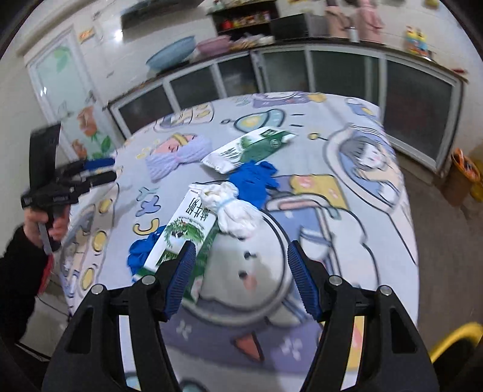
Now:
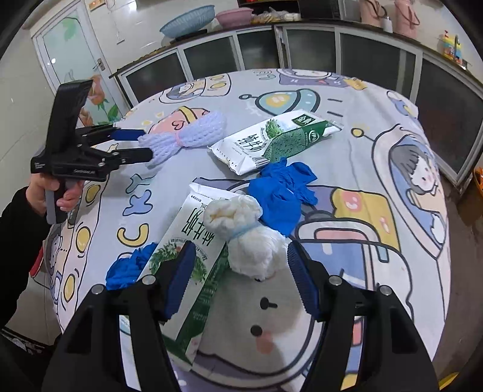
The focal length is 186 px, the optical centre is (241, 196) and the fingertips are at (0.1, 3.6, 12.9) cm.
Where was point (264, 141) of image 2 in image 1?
[240, 152]
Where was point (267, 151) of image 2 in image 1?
[241, 158]
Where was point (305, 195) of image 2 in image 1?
[269, 182]
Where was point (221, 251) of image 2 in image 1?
[214, 223]
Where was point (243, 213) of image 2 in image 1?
[225, 191]
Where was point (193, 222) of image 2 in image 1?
[193, 207]
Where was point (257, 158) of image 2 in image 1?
[234, 162]
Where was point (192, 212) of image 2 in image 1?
[192, 200]
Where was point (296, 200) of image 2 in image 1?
[262, 184]
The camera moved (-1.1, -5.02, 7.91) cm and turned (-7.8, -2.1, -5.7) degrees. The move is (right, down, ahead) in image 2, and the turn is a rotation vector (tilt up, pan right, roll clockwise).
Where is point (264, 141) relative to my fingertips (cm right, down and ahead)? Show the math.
In image 1: (240, 152)
Lens distortion: small
Corrected for the turn = (240, 152) rotated by (7.8, 2.1, 5.7) degrees = (253, 125)
Parallax in y = 125 − 141 = -16 px
Pixels from centre = 125 − 196 = -71 px
Depth = (focal length × move down − pixels from centre × move ahead) / parallax = (186 × (-5.02) − (-71) × 7.91) / (-16) = (-933.72 − (-561.61)) / (-16) = -372.11 / (-16) = 23.3 cm
Right of the camera ≈ 3.0 cm
Down from the camera ≈ -7.0 cm
From the fingertips = (right, down, depth) − fingertips = (3.0, -7.0, 23.3) − (0.1, 3.6, 12.9) = (2.9, -10.6, 10.4) cm
Between the fingers? no
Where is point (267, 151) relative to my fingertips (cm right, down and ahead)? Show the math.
In image 1: (241, 158)
Lens distortion: small
Corrected for the turn = (241, 158) rotated by (7.8, 2.1, 5.7) degrees = (253, 131)
Parallax in y = 131 − 151 = -20 px
Pixels from centre = 131 − 196 = -65 px
Depth = (focal length × move down − pixels from centre × move ahead) / parallax = (186 × (-5.02) − (-65) × 7.91) / (-20) = (-933.72 − (-514.15)) / (-20) = -419.57 / (-20) = 21.0 cm
Right of the camera = (x − centre x) × depth / focal length = (267 − 241) × 21.0 / 186 = 2.9 cm
Down from the camera = (y − centre y) × depth / focal length = (151 − 196) × 21.0 / 186 = -5.1 cm
From the fingertips = (right, down, depth) − fingertips = (2.9, -5.1, 21.0) − (0.1, 3.6, 12.9) = (2.8, -8.7, 8.1) cm
Between the fingers? no
